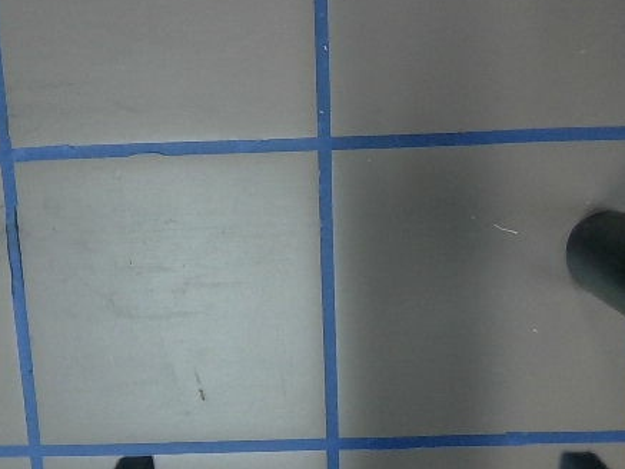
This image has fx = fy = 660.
Q: Tell me how far into the scene the point at (465,116) sits, measured from the camera. Report lengths in cm. Round it. Leave out the unit.
A: 49
Q: please estimate depth for the point at (246,220)
Report lengths in cm. Round it. Leave out the unit.
A: 50
Q: What's the distance between the point at (465,116) and the point at (319,363) in cm? Round it. Leave out the unit.
A: 22
